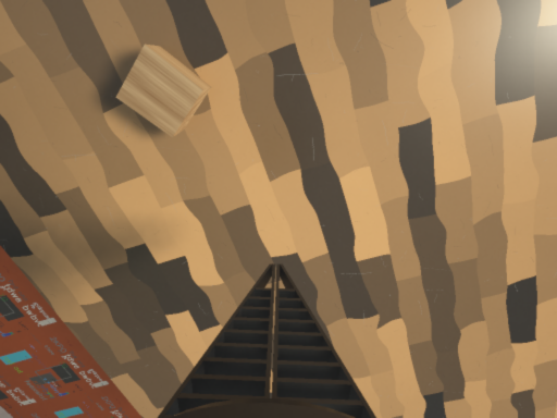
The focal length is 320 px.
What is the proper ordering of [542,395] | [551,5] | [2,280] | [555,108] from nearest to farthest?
[551,5] → [555,108] → [542,395] → [2,280]

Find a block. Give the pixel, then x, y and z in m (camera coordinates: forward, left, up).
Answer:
(162,89), at (0.194, 0.071, 0.073)

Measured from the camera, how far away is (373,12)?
19.9 centimetres

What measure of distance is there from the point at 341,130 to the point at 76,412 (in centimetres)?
188.7

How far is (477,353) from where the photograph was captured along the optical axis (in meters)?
0.323

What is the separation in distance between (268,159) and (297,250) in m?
0.085

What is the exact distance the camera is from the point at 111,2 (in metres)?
0.198

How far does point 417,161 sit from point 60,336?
1.538 m

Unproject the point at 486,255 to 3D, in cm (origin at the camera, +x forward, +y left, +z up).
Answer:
(27.4, -18.0, -4.0)

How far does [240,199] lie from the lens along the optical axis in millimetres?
253

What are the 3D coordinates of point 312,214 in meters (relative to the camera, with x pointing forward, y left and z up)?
(0.259, -0.028, -0.005)

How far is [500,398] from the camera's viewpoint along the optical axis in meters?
0.352

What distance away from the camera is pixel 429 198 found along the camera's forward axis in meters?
0.252

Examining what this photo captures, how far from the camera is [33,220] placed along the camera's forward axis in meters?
0.262

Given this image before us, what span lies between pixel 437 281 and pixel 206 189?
0.219 metres

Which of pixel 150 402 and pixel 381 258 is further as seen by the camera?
pixel 150 402

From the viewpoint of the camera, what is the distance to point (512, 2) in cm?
19.6

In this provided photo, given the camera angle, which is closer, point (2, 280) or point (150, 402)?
point (150, 402)
